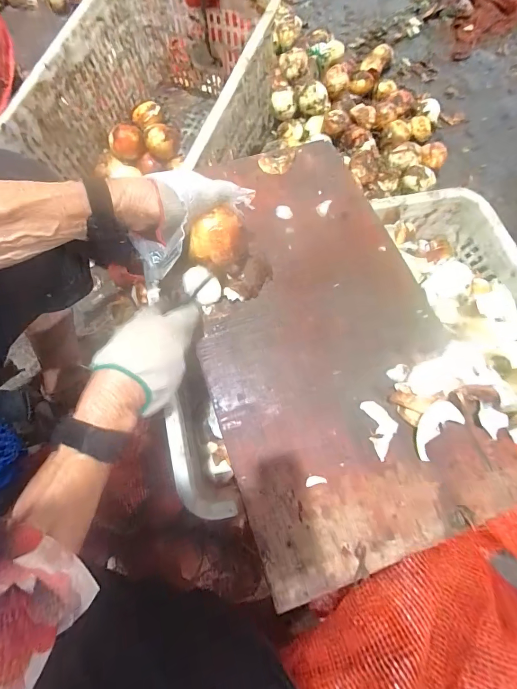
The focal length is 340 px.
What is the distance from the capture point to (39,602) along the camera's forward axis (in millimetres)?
233

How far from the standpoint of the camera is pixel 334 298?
447 mm

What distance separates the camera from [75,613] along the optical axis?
25.8 cm

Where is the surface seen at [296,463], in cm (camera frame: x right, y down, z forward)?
(3.8, 12.4, 37.8)

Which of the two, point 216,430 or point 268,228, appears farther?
point 216,430

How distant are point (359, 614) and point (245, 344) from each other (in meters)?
0.284

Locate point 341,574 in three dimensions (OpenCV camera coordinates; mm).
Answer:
(76, 215, 350)

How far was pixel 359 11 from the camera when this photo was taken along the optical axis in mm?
1247

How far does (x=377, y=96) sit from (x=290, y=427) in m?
1.025

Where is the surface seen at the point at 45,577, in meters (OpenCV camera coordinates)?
(-0.147, 0.158, 0.235)

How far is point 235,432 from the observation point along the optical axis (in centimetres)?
38.1

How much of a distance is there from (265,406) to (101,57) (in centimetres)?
78.9

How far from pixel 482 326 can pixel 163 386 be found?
44.3 centimetres

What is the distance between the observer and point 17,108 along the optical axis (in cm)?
53.5

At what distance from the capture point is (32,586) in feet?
0.754

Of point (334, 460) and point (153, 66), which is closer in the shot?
point (334, 460)

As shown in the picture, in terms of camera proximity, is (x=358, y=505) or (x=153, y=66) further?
(x=153, y=66)

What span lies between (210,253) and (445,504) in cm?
36.3

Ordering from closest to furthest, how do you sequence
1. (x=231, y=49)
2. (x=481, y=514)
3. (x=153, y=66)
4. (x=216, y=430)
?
(x=481, y=514) → (x=216, y=430) → (x=231, y=49) → (x=153, y=66)

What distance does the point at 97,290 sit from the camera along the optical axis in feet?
2.412

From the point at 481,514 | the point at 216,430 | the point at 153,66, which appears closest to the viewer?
the point at 481,514

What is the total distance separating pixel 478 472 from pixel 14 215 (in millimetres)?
511

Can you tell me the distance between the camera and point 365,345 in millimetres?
430
